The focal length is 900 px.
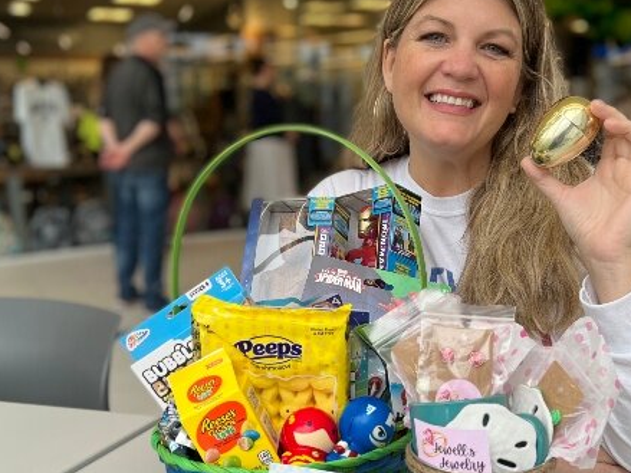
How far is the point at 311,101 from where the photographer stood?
30.9 ft

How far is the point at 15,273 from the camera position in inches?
277

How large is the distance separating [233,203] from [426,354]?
8294 mm

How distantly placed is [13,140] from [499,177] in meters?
6.87

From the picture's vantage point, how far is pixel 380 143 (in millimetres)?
1648

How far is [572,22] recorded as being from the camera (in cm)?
1096

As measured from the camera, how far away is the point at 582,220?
3.38ft

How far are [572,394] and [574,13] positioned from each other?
8852mm

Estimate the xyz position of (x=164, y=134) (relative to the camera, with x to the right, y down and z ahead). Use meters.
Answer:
(-0.85, -0.58, 5.25)

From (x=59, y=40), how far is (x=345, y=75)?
2967mm

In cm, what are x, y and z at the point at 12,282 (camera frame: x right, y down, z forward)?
(-218, 34, 668)

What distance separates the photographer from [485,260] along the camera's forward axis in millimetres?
1262

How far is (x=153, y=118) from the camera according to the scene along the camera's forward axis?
5.14 metres

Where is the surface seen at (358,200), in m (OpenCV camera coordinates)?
(0.05, -0.04, 1.09)

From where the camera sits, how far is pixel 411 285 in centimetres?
102

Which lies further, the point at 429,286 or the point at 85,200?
the point at 85,200

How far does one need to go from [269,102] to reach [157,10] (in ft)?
5.38

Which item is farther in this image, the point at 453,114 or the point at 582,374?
the point at 453,114

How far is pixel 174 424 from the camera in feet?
3.21

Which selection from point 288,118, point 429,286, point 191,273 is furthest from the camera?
point 288,118

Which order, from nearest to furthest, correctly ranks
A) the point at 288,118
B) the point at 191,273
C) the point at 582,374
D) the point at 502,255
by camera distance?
the point at 582,374, the point at 502,255, the point at 191,273, the point at 288,118

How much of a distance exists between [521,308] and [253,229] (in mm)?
379

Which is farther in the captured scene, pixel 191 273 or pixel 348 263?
pixel 191 273
